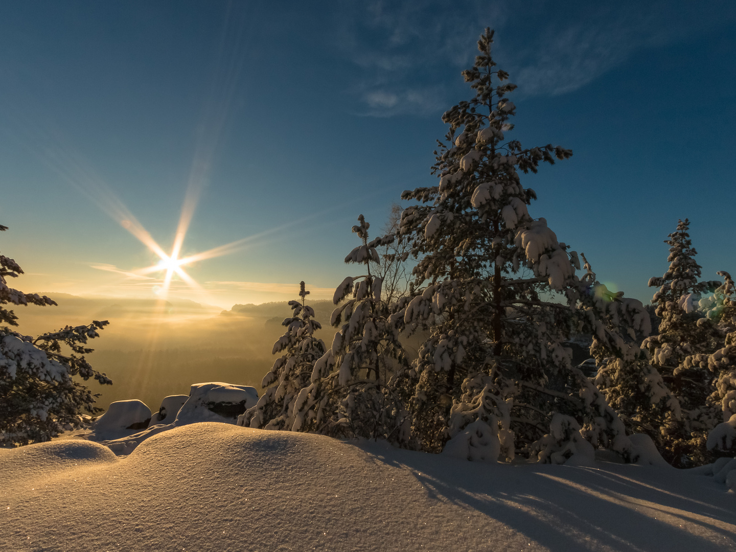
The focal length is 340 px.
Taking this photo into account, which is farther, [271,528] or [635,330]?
[635,330]

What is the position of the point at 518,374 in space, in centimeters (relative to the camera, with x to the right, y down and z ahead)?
(343, 224, 766)

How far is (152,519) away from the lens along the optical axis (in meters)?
2.76

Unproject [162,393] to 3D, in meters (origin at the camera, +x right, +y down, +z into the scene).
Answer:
(-38.20, 21.82, 62.60)

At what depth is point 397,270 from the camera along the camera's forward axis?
16.3 metres

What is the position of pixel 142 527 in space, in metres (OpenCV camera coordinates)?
(-1.77, 1.98, 2.65)

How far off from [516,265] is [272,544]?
18.7 ft

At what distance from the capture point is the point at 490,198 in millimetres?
6482

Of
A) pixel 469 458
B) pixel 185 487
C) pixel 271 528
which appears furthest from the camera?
pixel 469 458

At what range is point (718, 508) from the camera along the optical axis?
12.7ft

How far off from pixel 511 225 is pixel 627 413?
12873 millimetres

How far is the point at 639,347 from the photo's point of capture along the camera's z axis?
20.9ft

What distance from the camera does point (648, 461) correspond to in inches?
235

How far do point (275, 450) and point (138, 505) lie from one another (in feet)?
4.93

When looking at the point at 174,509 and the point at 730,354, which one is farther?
the point at 730,354

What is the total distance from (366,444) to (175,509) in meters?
2.96

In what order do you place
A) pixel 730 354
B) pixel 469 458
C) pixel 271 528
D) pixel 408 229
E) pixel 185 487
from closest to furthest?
pixel 271 528 < pixel 185 487 < pixel 469 458 < pixel 408 229 < pixel 730 354

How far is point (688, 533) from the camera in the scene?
9.51 ft

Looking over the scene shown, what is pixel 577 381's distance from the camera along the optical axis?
264 inches

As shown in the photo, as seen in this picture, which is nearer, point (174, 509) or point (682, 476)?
point (174, 509)

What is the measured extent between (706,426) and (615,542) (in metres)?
15.8

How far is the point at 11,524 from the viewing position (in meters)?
2.63

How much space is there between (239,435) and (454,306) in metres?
4.85
